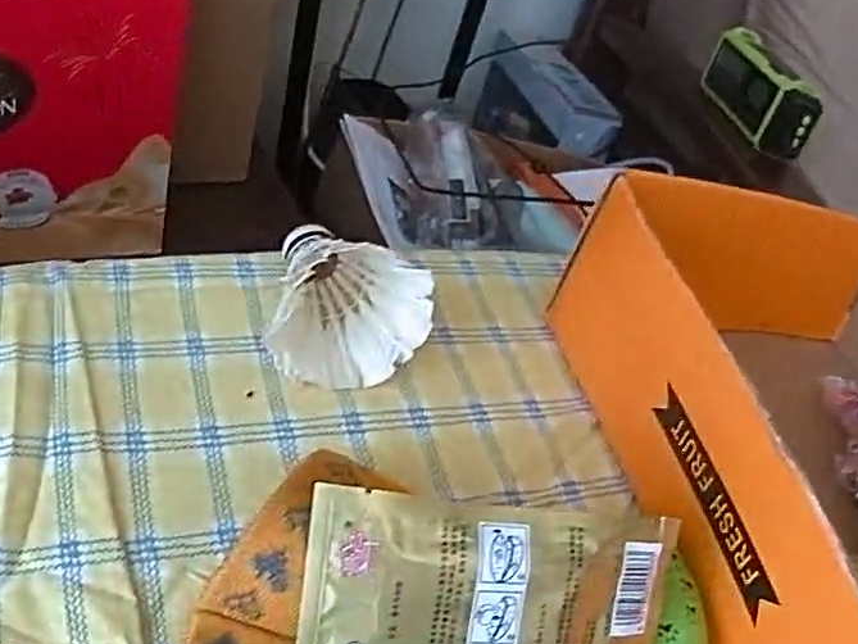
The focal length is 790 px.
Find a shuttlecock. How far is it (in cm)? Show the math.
Pixel: (353, 316)
Edges: (282, 299), (431, 328)
Size in pixels = √((431 − 282)² + (328 − 299)²) = 152 px
True size ≈ 6.8 cm
Depth = focal length × true size / size in pixels = 790 × 6.8 / 152 = 35.3 cm
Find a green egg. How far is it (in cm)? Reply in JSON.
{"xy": [681, 629], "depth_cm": 25.9}
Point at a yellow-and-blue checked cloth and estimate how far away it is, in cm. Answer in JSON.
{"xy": [10, 472], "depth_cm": 27.3}
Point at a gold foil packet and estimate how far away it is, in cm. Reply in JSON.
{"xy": [459, 634], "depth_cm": 22.7}
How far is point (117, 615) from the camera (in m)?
0.250
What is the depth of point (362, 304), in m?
0.347
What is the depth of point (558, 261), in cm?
42.6
